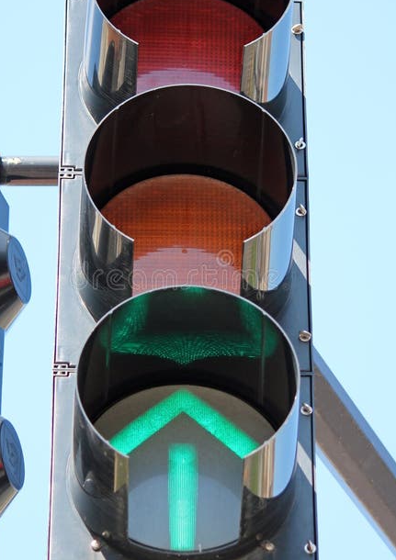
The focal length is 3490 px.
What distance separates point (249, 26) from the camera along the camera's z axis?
9.08 meters

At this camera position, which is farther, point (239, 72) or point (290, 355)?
point (239, 72)

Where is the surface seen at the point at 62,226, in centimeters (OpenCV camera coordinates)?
(-32, -13, 825)

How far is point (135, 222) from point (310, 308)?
45 cm

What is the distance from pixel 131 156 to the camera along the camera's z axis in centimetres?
814

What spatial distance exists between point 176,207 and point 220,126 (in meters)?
0.22

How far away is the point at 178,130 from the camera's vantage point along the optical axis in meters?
8.21

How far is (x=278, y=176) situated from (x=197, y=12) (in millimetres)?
953

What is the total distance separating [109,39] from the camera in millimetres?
8552

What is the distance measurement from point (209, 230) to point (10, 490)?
1902 mm

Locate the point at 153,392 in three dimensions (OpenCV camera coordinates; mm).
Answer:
(-98, 250, 7739)

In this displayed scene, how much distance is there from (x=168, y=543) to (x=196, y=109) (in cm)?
146

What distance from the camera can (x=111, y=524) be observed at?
23.0ft

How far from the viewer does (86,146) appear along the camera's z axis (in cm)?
831

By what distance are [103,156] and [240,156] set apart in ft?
1.30

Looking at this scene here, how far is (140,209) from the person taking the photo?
26.6 feet

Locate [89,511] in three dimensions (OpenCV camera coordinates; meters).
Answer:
(-0.22, 0.47, 7.11)

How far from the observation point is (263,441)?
7545mm

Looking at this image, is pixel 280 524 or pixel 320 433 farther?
pixel 320 433

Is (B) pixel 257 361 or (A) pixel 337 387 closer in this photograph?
(B) pixel 257 361

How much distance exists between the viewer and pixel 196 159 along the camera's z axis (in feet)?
27.2
